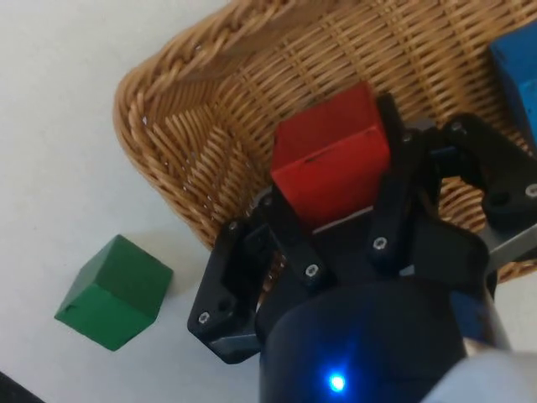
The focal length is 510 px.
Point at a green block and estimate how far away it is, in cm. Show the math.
Pixel: (112, 301)
Edge pixels: (91, 339), (143, 251)
Span in pixels = √((143 − 91)² + (339 − 251)²) = 102 px
True span ≈ 6.8 cm
Depth = focal length × true span / span in pixels = 510 × 6.8 / 102 = 34.0 cm
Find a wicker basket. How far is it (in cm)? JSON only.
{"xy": [198, 111], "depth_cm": 26.9}
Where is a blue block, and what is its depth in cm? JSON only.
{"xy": [513, 49], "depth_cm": 22.7}
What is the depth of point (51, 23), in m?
0.273
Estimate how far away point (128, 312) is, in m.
0.333
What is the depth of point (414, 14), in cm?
24.2
